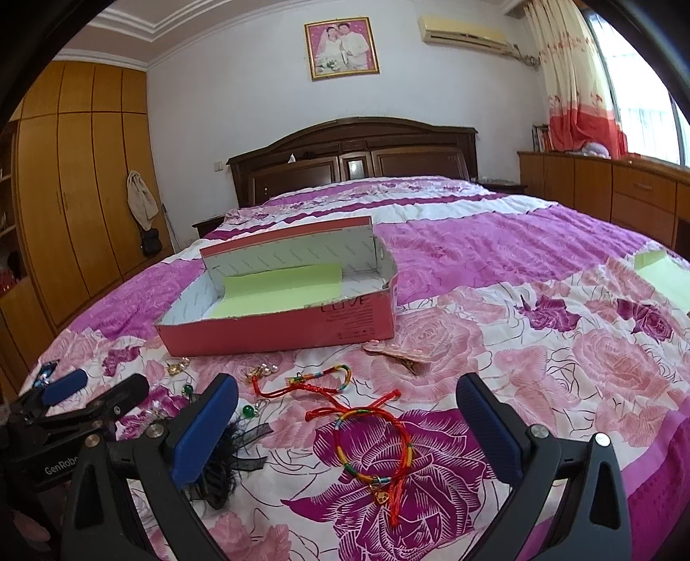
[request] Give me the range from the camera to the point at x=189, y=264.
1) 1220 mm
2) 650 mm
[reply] 2
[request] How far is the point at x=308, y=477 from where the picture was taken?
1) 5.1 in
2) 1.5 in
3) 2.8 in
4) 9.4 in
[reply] 1
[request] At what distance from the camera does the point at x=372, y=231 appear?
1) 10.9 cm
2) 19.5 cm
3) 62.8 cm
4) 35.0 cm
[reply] 4
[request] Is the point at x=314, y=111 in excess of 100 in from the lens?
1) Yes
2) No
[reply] 2
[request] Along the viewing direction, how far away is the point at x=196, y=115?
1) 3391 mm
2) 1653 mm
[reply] 2
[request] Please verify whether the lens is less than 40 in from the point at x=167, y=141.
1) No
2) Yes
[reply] 1
